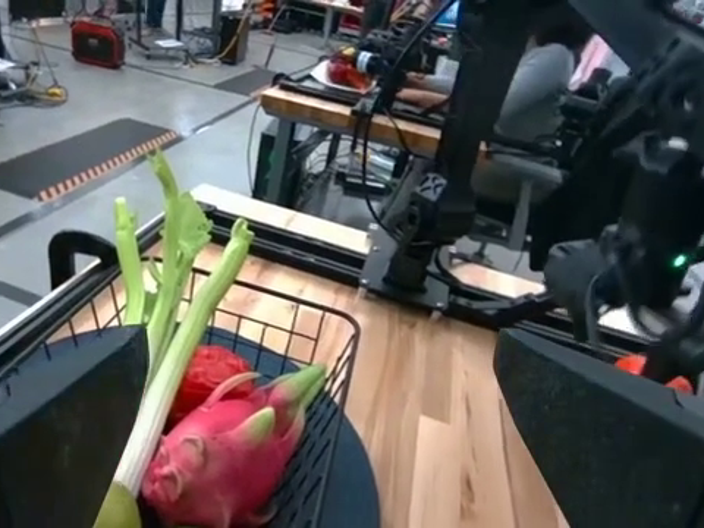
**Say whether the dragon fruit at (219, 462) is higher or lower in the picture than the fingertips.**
lower

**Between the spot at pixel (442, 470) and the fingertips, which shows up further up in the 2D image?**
the fingertips

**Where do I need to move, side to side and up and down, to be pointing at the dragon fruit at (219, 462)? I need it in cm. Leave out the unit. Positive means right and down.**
(-6.0, 18.7)

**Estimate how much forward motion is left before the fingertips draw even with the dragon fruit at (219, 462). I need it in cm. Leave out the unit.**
16.9

